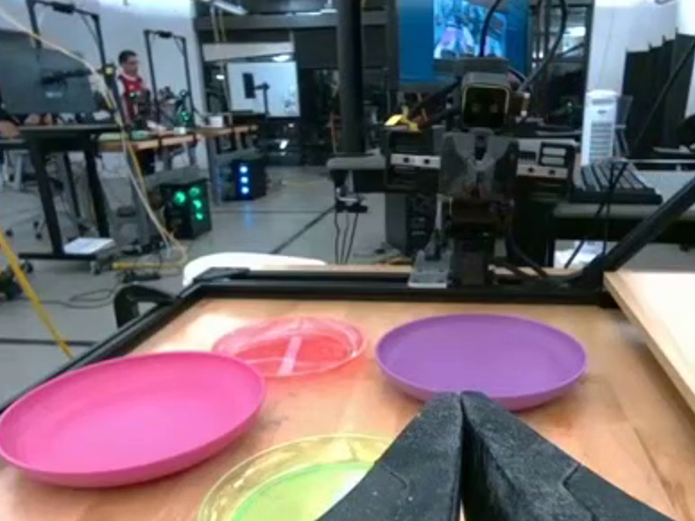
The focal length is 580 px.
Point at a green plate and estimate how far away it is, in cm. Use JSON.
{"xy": [285, 484], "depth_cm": 39.3}
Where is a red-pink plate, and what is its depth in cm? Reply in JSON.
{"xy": [138, 416], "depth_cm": 47.7}
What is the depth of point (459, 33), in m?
1.12
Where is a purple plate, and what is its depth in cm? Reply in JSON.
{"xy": [504, 357], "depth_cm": 58.4}
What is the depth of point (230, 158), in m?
5.14
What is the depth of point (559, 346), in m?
0.57
